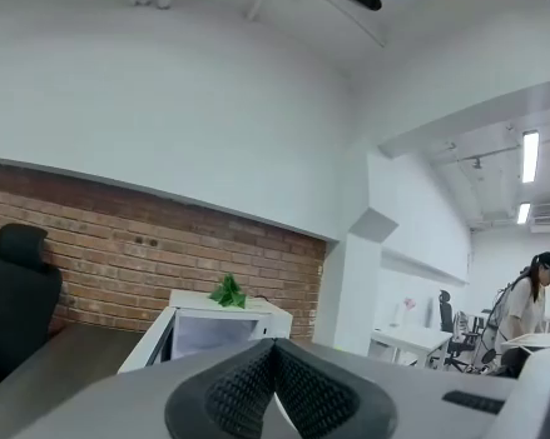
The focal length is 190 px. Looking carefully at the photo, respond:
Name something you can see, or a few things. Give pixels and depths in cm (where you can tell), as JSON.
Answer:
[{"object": "microwave", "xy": [204, 330], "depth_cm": 72.4}, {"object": "black office chair", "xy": [13, 294]}]

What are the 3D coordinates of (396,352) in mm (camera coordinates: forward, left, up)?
(1553, -1367, -1419)

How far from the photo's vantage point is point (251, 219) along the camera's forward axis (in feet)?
3.428

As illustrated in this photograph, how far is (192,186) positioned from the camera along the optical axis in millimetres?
797

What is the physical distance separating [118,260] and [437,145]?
3.674 metres

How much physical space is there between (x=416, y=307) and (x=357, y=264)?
171.1 cm

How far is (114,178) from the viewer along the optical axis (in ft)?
2.107

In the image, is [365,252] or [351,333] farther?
[365,252]

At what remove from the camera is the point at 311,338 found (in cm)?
109.3

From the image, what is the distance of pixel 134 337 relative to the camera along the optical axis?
605 millimetres

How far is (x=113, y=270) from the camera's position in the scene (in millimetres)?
669

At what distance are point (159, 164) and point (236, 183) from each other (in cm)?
35.4

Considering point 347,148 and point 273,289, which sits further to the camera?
point 347,148

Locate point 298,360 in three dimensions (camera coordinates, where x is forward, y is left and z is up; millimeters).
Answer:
(76, -12, -68)

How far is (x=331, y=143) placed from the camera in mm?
1309

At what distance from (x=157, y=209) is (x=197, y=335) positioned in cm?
61.6

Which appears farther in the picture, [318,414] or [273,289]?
[273,289]

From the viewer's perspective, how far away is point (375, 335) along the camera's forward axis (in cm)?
121.0
